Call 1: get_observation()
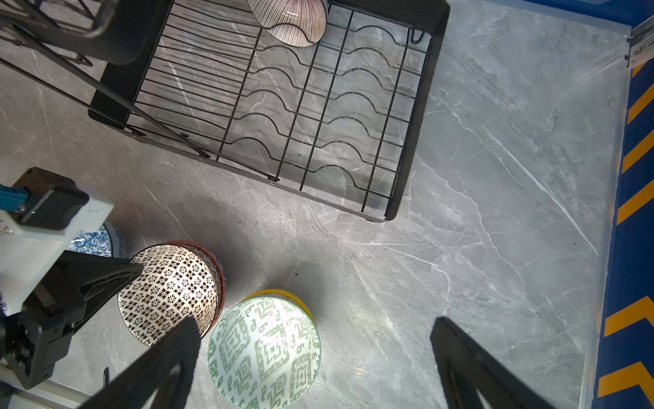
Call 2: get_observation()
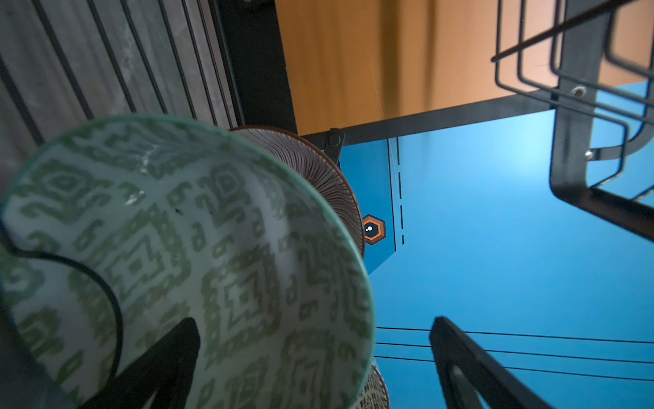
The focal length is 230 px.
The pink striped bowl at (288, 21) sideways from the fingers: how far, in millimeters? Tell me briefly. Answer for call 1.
41 millimetres to the left to line up with the pink striped bowl at (288, 21).

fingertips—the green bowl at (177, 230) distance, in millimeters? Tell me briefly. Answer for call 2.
roughly 73 millimetres

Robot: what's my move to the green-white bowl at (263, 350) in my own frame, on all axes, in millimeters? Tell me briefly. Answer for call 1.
Approximately 66 millimetres to the left, 194 millimetres down and 112 millimetres forward.

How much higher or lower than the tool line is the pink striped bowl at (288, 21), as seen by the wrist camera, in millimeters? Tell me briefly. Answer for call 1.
155 millimetres up.

